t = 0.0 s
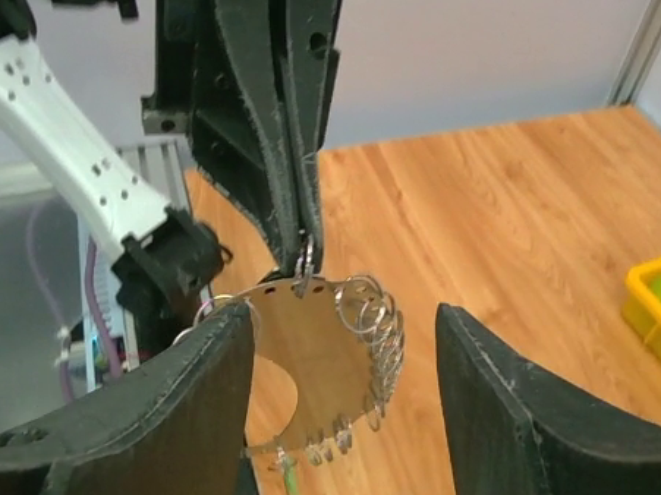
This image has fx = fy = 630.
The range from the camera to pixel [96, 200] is 51.7 cm.
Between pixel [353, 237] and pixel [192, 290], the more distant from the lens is pixel [353, 237].
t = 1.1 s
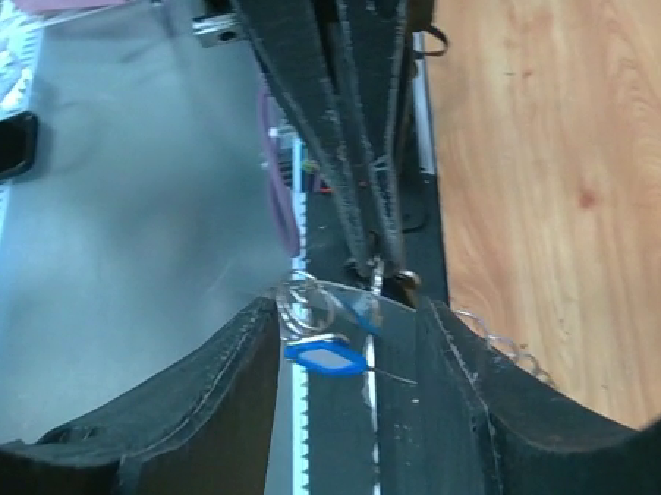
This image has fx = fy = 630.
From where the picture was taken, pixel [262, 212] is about 58.0 cm away.
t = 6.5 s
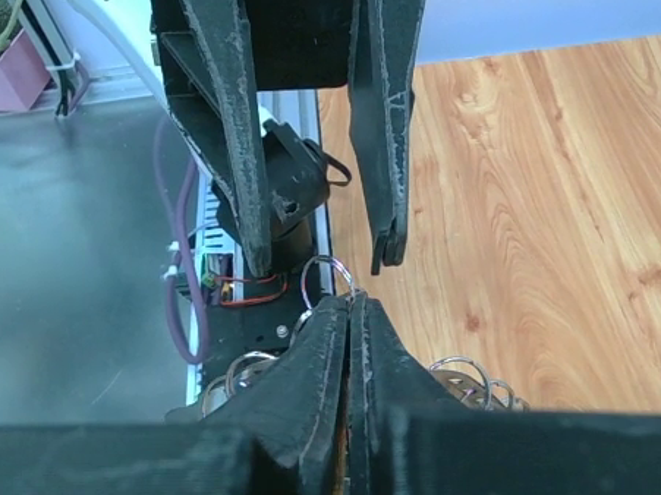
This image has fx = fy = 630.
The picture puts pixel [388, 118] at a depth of 15.0 cm.
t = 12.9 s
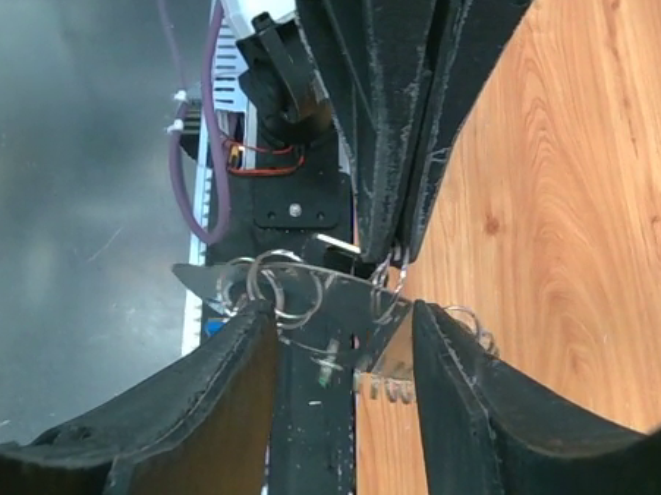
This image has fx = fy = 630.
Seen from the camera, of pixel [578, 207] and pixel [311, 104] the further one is pixel [578, 207].
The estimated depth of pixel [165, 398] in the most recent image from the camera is 8.9 cm.
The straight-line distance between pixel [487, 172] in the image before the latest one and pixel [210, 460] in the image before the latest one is 62.9 cm.
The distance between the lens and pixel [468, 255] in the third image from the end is 50.3 cm.
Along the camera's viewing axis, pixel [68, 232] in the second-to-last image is 64.6 cm out.
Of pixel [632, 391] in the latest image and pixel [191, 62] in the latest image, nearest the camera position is pixel [632, 391] in the latest image.
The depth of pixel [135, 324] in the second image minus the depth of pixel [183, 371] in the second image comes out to 48.2 cm.
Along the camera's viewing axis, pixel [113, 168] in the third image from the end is 66.2 cm out.
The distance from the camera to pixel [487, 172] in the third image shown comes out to 63.4 cm.
